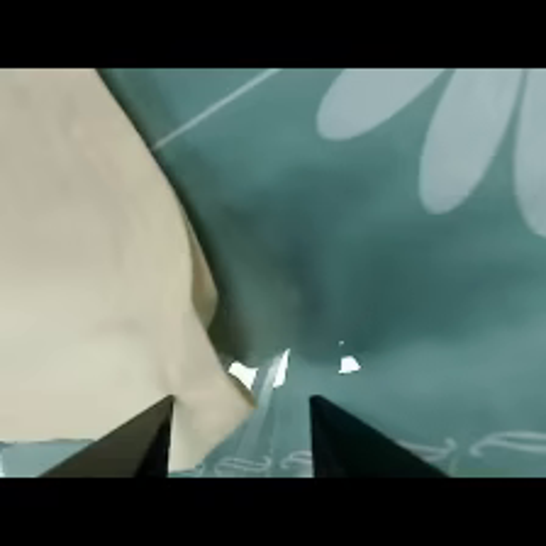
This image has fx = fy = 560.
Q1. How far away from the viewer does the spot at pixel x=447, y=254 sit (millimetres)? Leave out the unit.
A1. 149

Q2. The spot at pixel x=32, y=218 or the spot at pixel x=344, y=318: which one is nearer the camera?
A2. spot at pixel x=344, y=318

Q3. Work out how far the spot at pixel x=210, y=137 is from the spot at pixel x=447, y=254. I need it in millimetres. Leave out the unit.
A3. 72

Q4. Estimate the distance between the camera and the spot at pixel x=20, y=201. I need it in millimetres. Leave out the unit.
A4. 201

